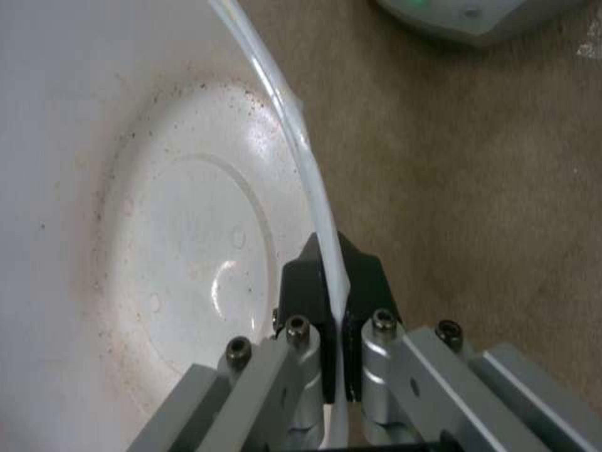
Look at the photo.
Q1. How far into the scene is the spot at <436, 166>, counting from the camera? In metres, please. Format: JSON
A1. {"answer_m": 0.683}

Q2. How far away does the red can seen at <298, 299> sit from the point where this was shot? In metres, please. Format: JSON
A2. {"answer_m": null}

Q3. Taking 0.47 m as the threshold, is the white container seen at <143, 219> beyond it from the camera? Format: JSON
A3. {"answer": false}

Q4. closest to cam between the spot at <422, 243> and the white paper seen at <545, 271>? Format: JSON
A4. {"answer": null}

